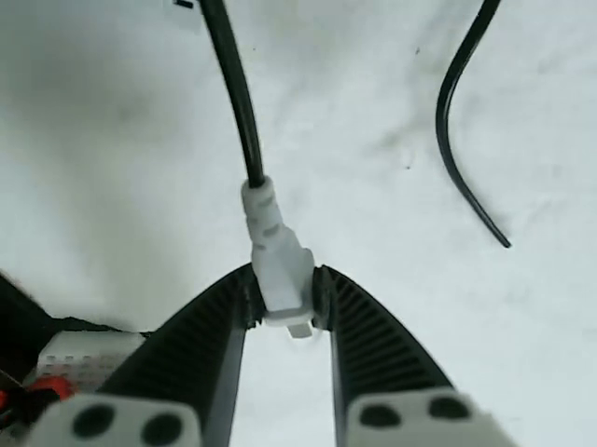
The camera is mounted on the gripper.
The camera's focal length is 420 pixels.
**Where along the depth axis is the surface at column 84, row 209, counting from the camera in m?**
0.202

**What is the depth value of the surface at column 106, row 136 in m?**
0.182

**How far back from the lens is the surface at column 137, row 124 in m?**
0.178

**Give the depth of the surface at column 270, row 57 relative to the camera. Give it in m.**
0.160

